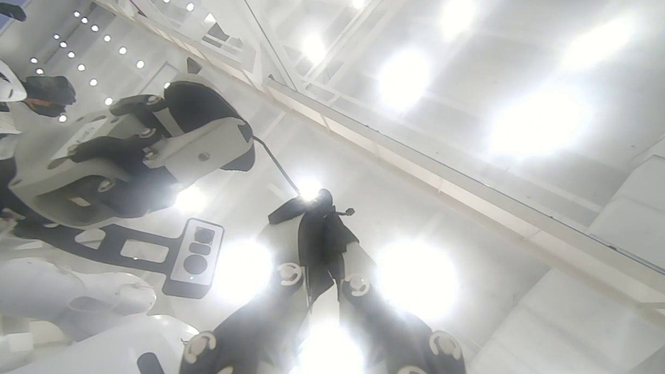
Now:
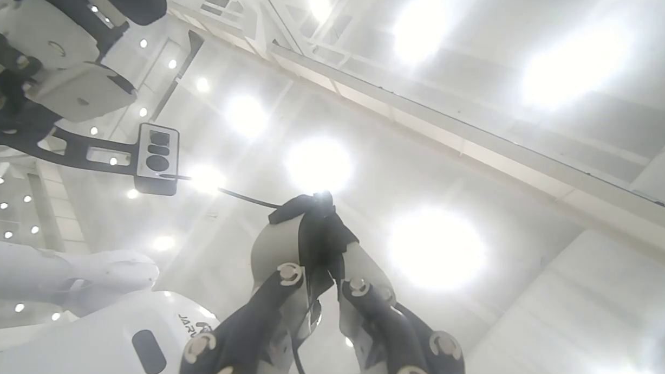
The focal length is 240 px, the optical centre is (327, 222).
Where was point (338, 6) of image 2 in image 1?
[331, 52]
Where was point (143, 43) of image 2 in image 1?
[139, 64]
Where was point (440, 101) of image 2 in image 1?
[421, 142]
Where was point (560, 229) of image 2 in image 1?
[528, 265]
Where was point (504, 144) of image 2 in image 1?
[477, 186]
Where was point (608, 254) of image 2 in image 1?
[571, 291]
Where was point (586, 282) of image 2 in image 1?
[553, 317]
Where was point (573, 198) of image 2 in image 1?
[538, 238]
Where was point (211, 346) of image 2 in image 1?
on the gripper
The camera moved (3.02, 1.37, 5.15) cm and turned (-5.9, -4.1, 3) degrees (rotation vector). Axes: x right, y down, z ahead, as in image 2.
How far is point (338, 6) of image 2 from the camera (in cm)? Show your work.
In image 1: (331, 52)
Lens distortion: small
Without the rotation = (331, 52) rotated by (5.9, 4.1, -3) degrees = (339, 11)
Disparity in y = 11 − 6 = 5 px, too small to triangulate
Depth by eye ≈ 326.5 cm
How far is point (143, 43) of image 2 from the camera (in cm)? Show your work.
In image 1: (139, 64)
Lens distortion: small
Without the rotation = (139, 64) rotated by (5.9, 4.1, -3) degrees = (144, 46)
Disparity in y = 46 − 43 = 3 px, too small to triangulate
Depth by eye ≈ 462.8 cm
